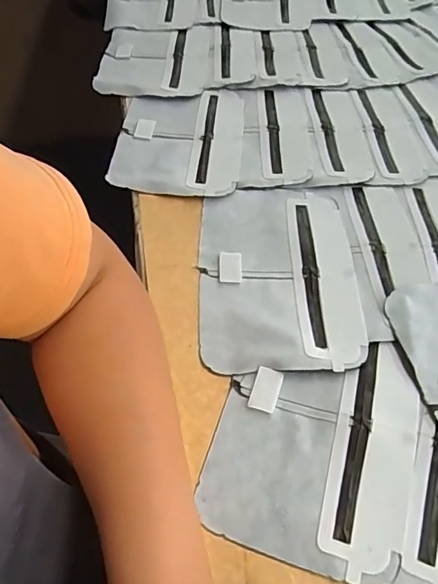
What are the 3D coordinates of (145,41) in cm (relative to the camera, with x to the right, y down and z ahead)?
(-9.7, -32.8, 62.2)

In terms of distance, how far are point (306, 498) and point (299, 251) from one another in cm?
19.9

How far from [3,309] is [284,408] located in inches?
7.67

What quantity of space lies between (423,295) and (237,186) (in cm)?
19.5

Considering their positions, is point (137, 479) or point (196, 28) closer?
point (137, 479)

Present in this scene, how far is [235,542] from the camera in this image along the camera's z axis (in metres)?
0.296

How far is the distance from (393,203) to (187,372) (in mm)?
263

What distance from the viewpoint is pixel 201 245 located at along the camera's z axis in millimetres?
426

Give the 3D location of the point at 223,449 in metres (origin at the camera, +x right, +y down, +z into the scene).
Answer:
(0.003, 0.104, 0.327)

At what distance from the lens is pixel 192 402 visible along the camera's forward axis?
34.4 centimetres

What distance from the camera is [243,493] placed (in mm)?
309

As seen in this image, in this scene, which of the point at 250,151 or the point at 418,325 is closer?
the point at 418,325

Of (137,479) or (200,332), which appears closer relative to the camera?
(137,479)

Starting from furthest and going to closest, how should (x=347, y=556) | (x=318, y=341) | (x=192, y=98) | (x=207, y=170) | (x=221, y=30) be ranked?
(x=221, y=30), (x=192, y=98), (x=207, y=170), (x=318, y=341), (x=347, y=556)

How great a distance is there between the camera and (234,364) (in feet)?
1.181

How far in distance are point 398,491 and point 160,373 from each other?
0.170m

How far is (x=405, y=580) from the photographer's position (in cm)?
28.6

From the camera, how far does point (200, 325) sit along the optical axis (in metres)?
0.378

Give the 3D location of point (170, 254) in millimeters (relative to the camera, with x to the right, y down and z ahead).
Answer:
(-42, -33, 416)

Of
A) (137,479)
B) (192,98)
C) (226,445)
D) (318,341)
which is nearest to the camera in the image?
(137,479)

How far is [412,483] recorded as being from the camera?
1.036 feet

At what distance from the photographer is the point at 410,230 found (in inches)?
16.97

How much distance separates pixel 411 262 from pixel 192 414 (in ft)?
0.753
